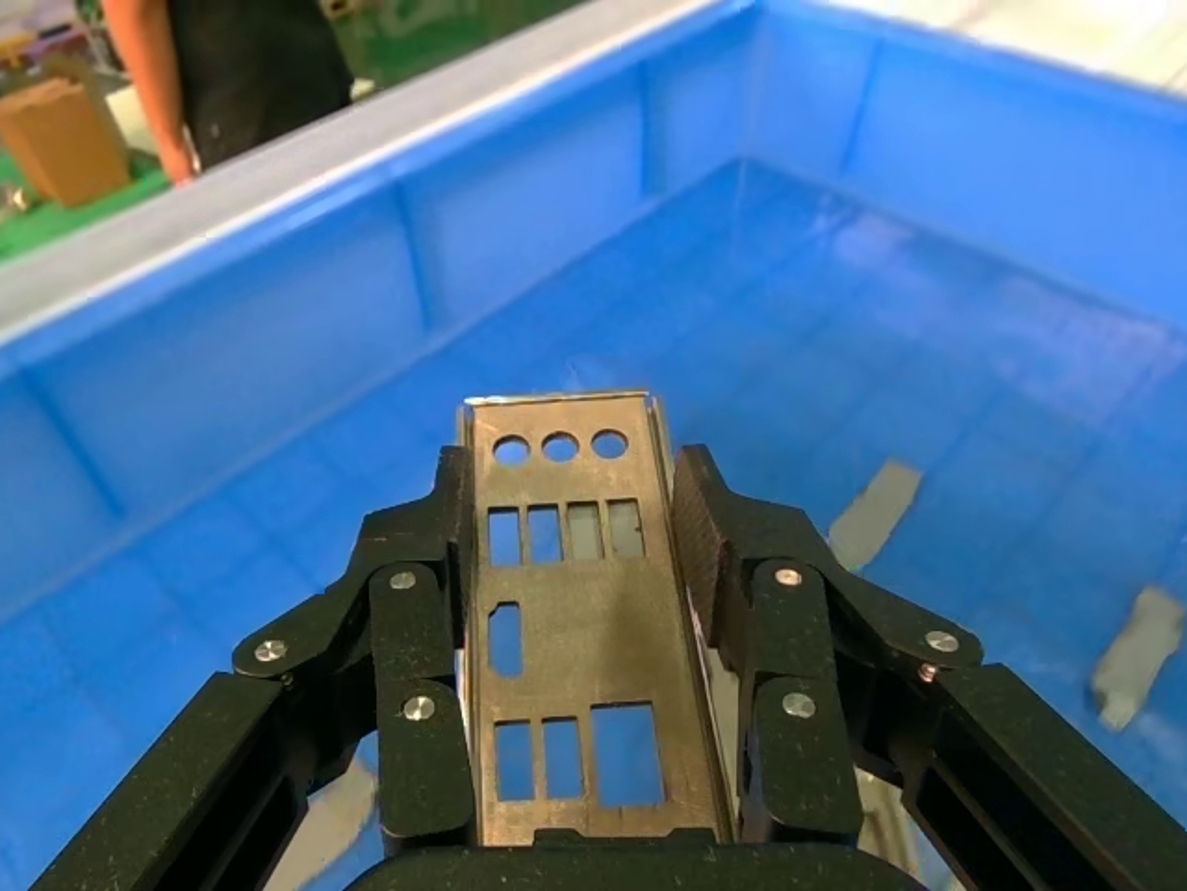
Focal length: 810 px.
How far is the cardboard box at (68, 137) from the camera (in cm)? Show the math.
Physical size: about 23.5 cm
Opposite edges: (20, 170), (100, 116)
Apparent size = sqrt((100 - 20)^2 + (170 - 116)^2) = 97 px
Depth = focal length * physical size / apparent size = 810 * 23.5 / 97 = 196.2 cm
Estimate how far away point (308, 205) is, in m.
0.238
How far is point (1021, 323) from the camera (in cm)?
28.9
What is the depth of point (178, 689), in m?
0.212
